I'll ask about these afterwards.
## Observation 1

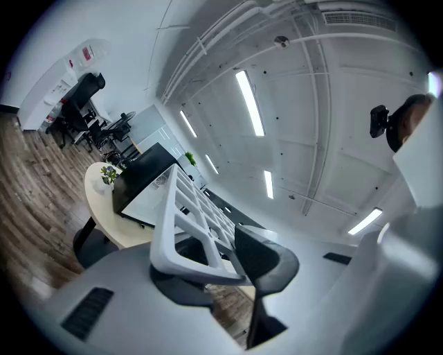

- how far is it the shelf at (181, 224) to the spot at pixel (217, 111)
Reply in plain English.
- Measured point to point, the shelf at (181, 224) and the spot at pixel (217, 111) are 4.19 meters apart.
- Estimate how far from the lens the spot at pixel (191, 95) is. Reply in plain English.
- In camera coordinates, the spot at pixel (191, 95) has a depth of 3.45 meters.
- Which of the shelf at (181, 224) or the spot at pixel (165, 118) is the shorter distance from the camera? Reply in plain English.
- In the comparison between the shelf at (181, 224) and the spot at pixel (165, 118), the closer to the camera is the shelf at (181, 224).
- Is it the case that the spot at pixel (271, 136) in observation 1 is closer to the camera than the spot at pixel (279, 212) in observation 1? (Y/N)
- Y
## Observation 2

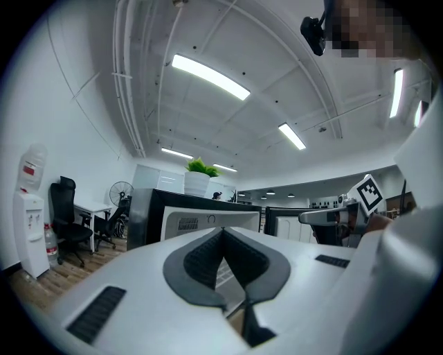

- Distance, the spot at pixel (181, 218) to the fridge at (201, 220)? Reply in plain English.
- Going straight from the spot at pixel (181, 218) to the fridge at (201, 220) covers 0.10 meters.
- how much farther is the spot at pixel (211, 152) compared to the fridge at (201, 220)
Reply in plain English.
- Behind the fridge at (201, 220), at a greater camera distance, sits the spot at pixel (211, 152), by 4.47 meters.
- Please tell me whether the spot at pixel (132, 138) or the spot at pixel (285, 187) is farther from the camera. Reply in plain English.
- When the spot at pixel (132, 138) and the spot at pixel (285, 187) are compared by camera distance, the farther is the spot at pixel (285, 187).
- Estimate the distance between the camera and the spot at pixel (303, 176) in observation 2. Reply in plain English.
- Looking through the camera, the spot at pixel (303, 176) in observation 2 is about 3.12 meters away.
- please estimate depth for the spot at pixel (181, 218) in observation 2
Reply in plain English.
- Along the camera's viewing axis, the spot at pixel (181, 218) in observation 2 is 0.36 meters out.
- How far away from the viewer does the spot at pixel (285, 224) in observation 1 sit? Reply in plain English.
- In camera coordinates, the spot at pixel (285, 224) in observation 1 has a depth of 3.33 meters.
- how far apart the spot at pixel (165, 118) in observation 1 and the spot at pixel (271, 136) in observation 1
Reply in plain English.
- From the spot at pixel (165, 118) in observation 1 to the spot at pixel (271, 136) in observation 1 it is 4.54 meters.
